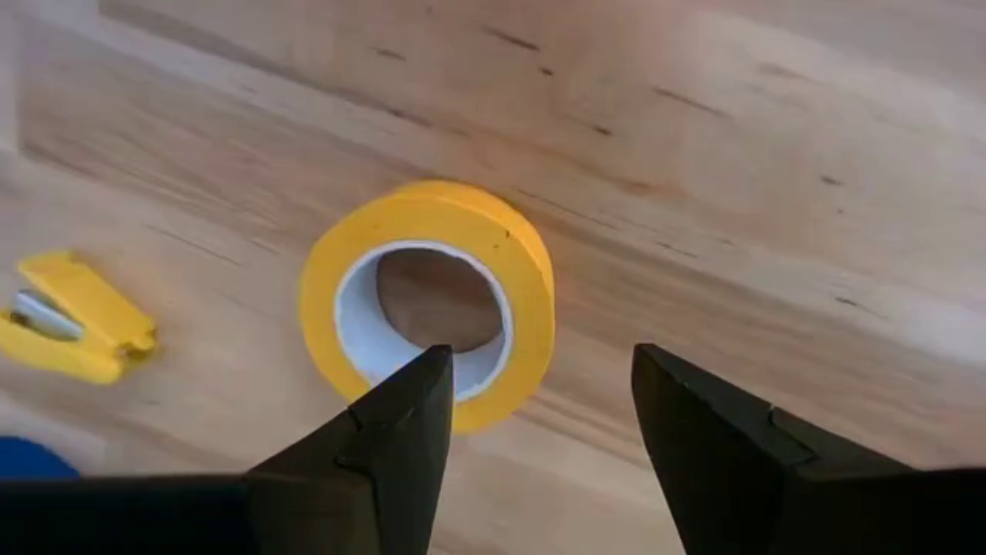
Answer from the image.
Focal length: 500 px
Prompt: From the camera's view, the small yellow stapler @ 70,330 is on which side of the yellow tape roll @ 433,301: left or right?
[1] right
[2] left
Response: 2

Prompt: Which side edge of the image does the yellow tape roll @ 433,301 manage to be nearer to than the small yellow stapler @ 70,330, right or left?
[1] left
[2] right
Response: 2

